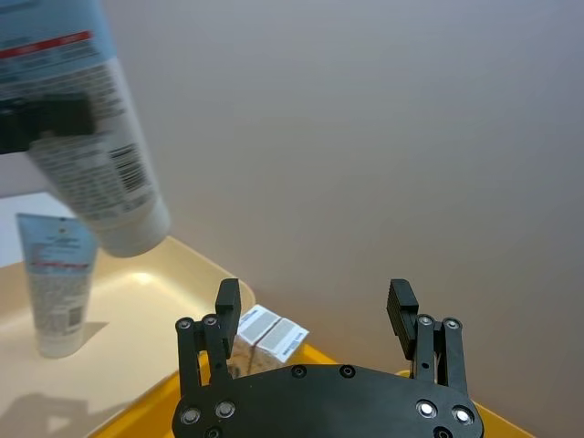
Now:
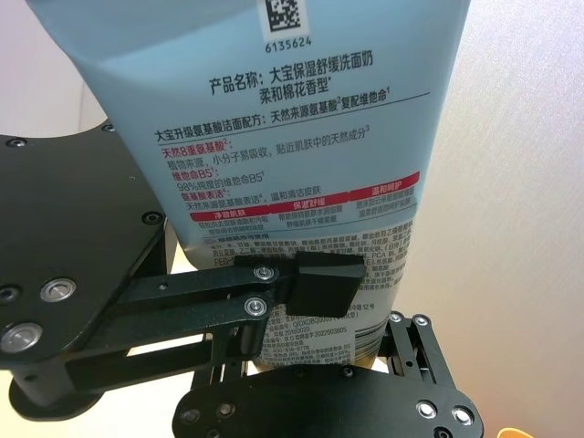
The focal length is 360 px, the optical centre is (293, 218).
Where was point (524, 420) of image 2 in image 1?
hidden
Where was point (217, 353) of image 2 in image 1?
on the gripper
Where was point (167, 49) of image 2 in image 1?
out of view
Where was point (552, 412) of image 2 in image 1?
hidden
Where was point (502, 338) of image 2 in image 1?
hidden
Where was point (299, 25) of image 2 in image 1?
out of view
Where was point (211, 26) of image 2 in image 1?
out of view
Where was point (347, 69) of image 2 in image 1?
out of view
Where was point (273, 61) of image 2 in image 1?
out of view
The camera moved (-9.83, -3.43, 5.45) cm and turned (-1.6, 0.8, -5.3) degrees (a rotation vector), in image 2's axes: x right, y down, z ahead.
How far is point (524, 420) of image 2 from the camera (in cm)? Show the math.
In image 1: hidden, so can't triangulate
Depth ≈ 34.0 cm
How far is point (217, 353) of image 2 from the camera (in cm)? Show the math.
In image 1: it moves with the camera, so can't triangulate
Depth ≈ 8.1 cm
